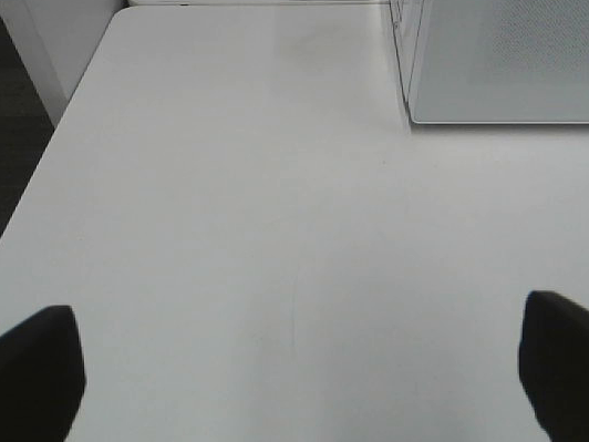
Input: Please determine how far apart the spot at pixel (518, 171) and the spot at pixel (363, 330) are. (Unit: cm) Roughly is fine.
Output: around 22 cm
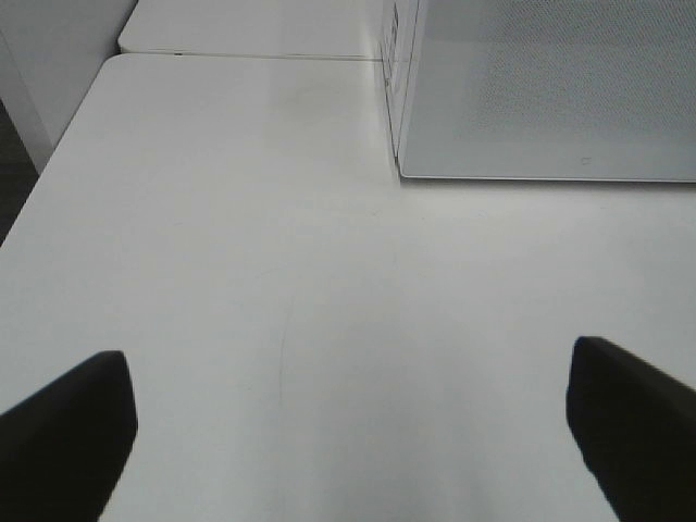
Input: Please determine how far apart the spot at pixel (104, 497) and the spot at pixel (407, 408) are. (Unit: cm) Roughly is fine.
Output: around 29 cm
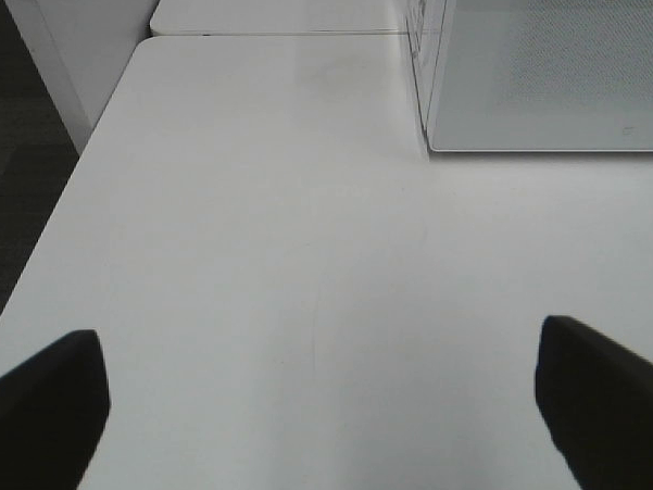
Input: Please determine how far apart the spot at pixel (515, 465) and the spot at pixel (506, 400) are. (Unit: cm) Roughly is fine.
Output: around 4 cm
